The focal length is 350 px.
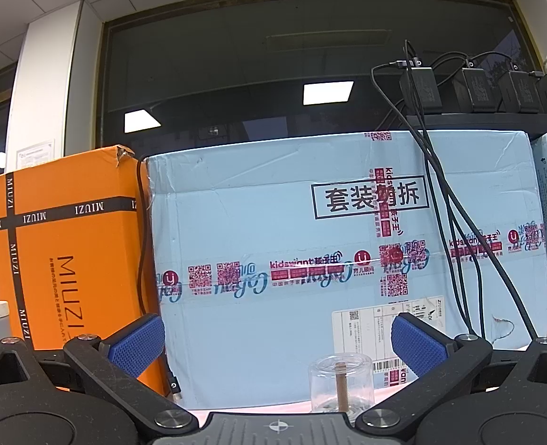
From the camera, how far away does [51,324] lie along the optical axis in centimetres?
33.6

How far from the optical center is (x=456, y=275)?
35.7cm

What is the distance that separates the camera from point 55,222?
13.31 inches

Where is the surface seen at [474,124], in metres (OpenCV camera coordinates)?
(0.254, -0.126, 0.385)

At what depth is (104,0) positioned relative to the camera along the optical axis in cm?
190.4

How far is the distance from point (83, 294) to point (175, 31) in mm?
2511

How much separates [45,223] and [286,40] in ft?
7.789

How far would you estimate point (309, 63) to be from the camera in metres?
2.321

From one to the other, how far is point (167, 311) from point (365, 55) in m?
2.496

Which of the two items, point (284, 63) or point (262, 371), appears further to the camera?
point (284, 63)

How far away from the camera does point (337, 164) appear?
0.373 meters

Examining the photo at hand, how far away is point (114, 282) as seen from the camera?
338 millimetres

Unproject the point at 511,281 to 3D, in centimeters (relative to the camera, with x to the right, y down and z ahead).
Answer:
(29.0, 7.0, 35.6)

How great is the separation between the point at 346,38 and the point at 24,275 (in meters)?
2.544

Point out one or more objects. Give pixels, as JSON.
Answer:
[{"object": "small clear glass jar", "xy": [341, 381]}]

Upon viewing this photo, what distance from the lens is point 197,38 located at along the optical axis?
89.89 inches

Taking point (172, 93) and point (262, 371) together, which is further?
point (172, 93)
